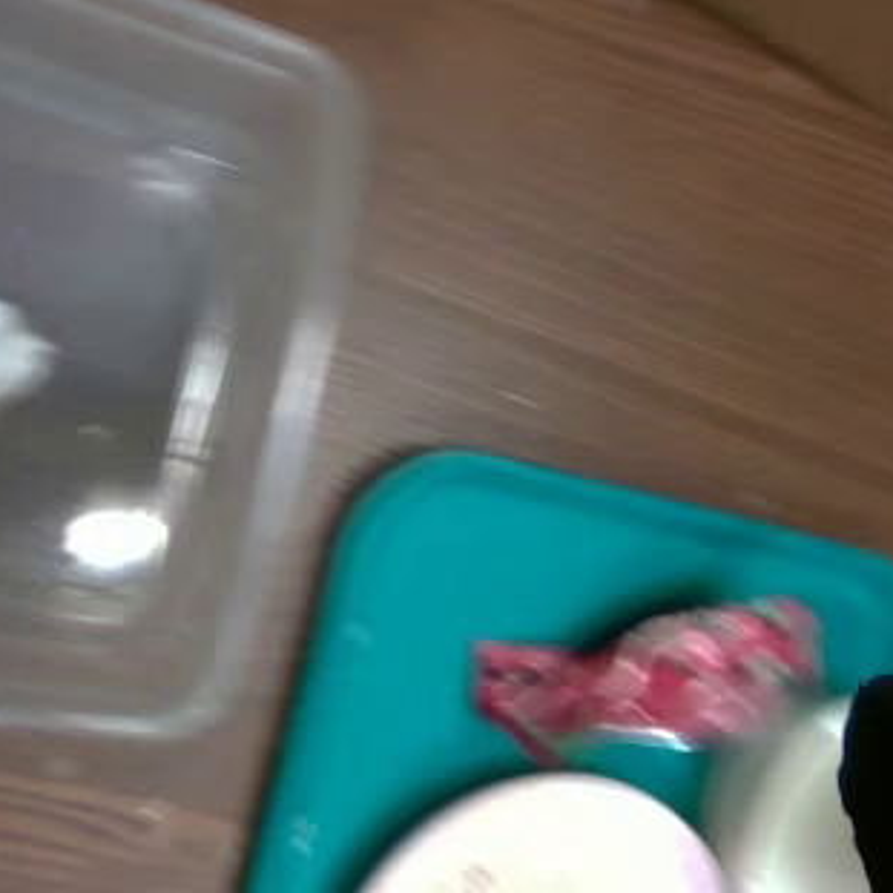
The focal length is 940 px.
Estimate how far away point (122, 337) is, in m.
0.326
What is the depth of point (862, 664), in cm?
44.4
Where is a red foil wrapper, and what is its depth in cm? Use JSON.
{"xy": [696, 679], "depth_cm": 37.3}
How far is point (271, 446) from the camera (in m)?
0.348
